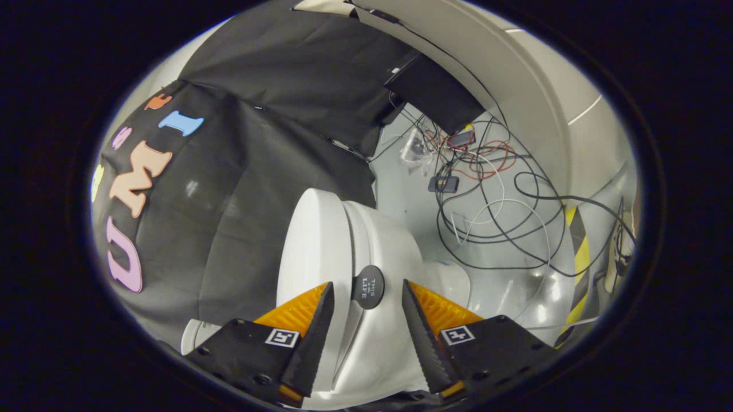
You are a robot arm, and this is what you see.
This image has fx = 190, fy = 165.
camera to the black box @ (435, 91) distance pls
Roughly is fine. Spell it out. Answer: Forty-four centimetres.
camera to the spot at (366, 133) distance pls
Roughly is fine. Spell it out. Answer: One hundred six centimetres.
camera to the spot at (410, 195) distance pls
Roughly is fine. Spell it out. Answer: Seventy-three centimetres.
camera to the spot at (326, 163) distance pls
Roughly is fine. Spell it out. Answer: Ninety-seven centimetres.
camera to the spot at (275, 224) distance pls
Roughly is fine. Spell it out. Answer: Sixty-eight centimetres.
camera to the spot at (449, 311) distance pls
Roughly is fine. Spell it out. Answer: Nine centimetres.
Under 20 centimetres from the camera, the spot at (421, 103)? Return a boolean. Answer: False
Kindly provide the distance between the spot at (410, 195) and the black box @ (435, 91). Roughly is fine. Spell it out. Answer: Forty-six centimetres.
